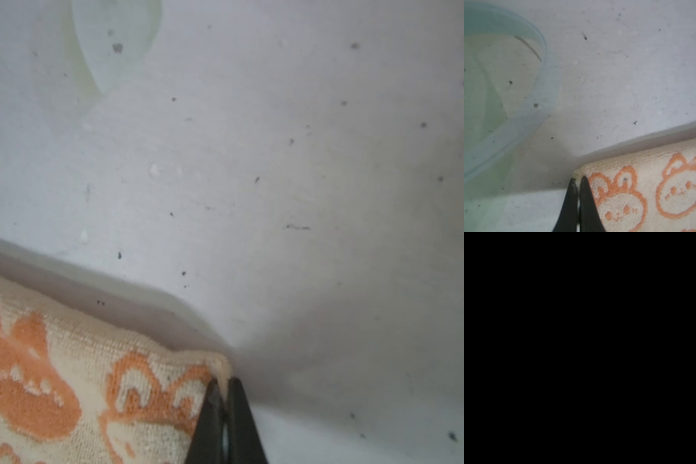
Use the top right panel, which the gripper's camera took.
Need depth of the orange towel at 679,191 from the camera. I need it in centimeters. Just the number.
11.3
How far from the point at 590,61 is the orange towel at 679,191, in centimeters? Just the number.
12.5
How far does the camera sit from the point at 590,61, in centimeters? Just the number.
8.4
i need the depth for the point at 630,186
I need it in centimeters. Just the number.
10.3
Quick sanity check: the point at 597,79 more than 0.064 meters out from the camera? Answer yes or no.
Yes
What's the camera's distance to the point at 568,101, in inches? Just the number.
3.4
